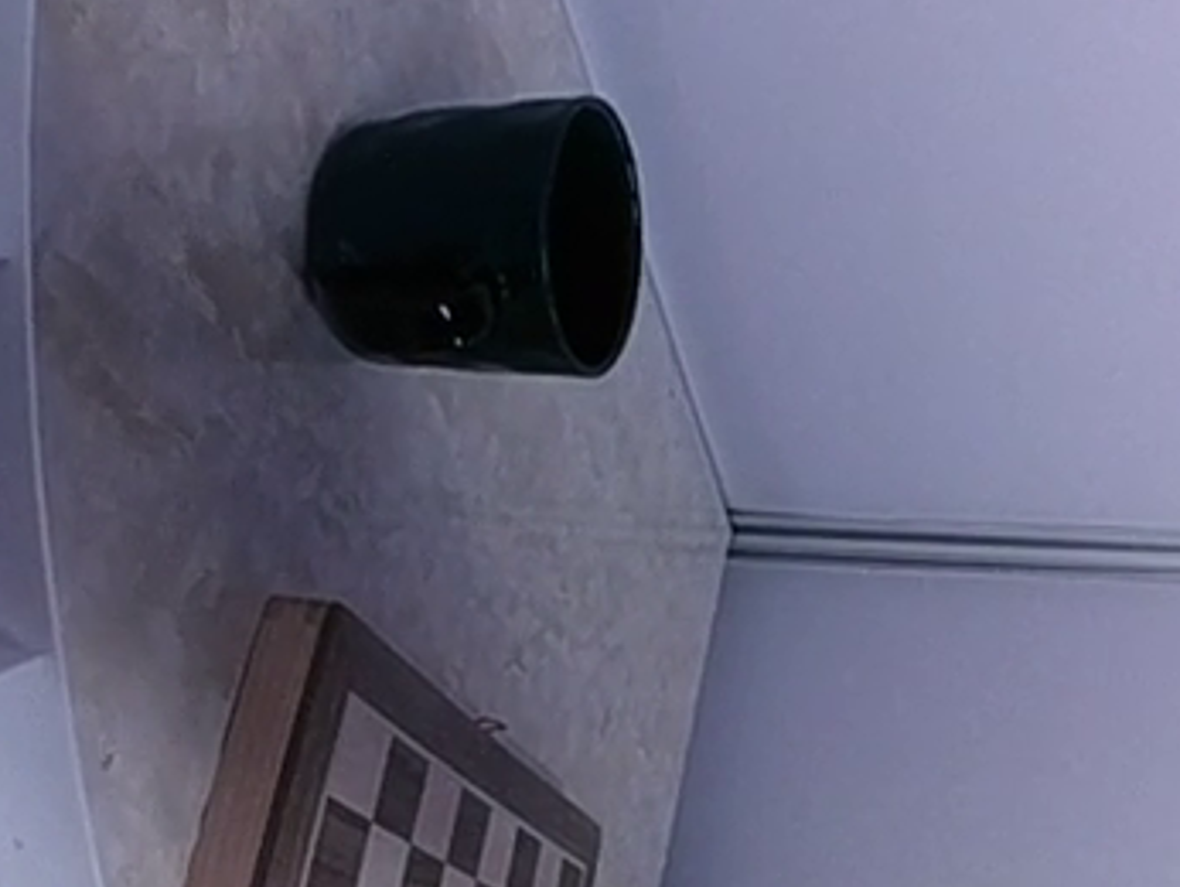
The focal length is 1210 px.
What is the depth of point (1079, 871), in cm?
80.2
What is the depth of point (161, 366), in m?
0.296
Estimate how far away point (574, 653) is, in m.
0.603
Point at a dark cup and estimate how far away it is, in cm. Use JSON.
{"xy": [472, 240], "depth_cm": 33.7}
